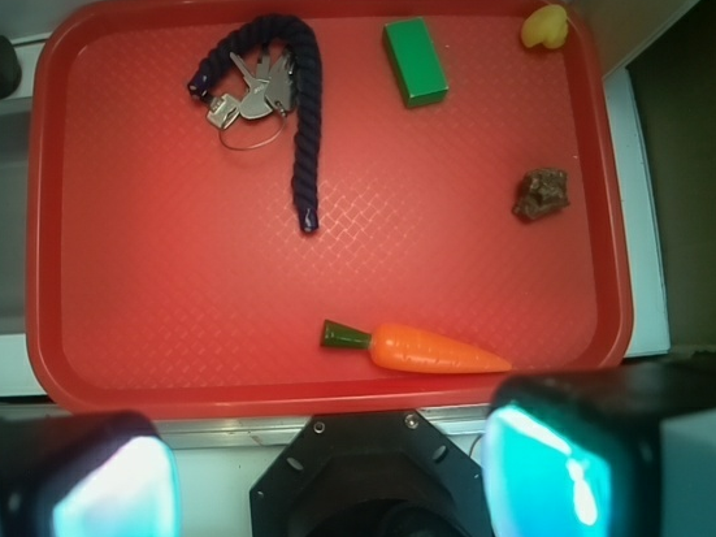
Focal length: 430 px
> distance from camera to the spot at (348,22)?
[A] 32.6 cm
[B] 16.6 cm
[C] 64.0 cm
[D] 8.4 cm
[A] 32.6 cm
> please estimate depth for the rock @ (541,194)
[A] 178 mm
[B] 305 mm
[B] 305 mm
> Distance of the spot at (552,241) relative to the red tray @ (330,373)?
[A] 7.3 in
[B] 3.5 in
[A] 7.3 in
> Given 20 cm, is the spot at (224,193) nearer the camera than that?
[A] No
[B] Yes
[A] No
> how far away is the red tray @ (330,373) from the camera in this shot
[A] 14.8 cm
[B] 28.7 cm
[B] 28.7 cm
